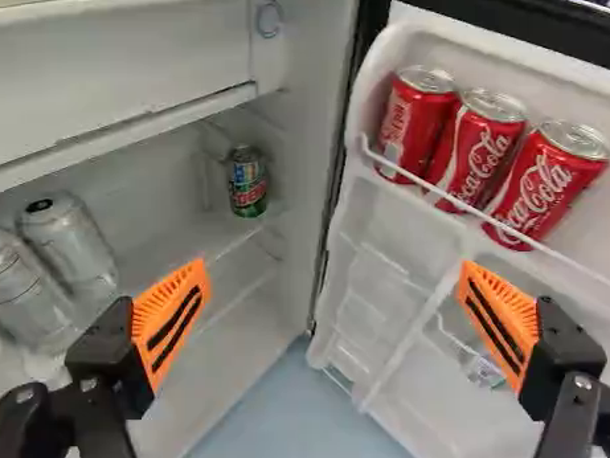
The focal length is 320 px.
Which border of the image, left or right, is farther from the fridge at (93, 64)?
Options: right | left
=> right
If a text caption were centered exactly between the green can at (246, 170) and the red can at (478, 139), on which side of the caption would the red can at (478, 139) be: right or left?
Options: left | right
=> right
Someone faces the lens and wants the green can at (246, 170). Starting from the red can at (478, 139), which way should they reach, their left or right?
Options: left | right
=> right
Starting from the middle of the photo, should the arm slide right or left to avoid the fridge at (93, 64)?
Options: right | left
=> right
